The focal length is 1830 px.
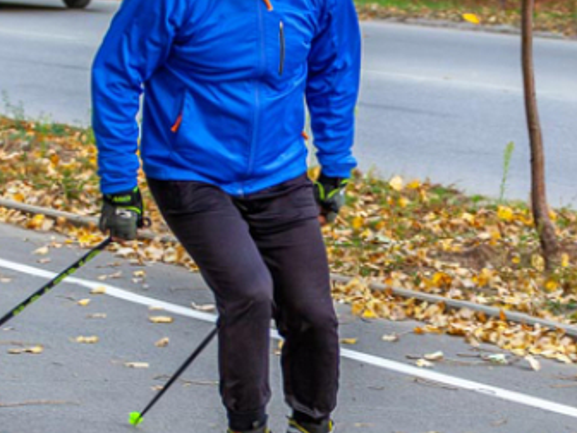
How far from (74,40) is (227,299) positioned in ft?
52.2

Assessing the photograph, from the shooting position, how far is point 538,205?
9659mm

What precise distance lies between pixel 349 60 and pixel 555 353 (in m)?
2.74

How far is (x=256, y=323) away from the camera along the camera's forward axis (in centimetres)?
552

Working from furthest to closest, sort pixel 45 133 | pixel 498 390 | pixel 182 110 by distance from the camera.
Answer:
pixel 45 133 > pixel 498 390 > pixel 182 110

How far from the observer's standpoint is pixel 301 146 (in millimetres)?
5911

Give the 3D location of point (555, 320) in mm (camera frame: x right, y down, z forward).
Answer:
(1267, 493, 8657)

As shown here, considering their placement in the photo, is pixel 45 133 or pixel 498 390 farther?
pixel 45 133

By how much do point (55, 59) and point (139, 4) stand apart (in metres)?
13.9

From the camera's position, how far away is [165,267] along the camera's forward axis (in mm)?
9881

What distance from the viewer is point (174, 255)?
33.2 feet

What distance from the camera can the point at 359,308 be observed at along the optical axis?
9002 millimetres

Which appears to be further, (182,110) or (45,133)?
(45,133)

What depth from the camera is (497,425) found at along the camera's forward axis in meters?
7.04

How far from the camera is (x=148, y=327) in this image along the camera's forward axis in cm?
849

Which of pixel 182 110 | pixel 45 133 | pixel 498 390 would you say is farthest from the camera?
pixel 45 133

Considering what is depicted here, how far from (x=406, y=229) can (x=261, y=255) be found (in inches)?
191

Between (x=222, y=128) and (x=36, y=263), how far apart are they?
4.48 meters

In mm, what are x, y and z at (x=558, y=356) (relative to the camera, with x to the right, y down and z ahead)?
(1209, 626, 8156)

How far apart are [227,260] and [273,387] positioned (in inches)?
85.3

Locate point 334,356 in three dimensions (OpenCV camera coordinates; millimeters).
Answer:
(144, 444, 5797)

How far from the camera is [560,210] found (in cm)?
1098
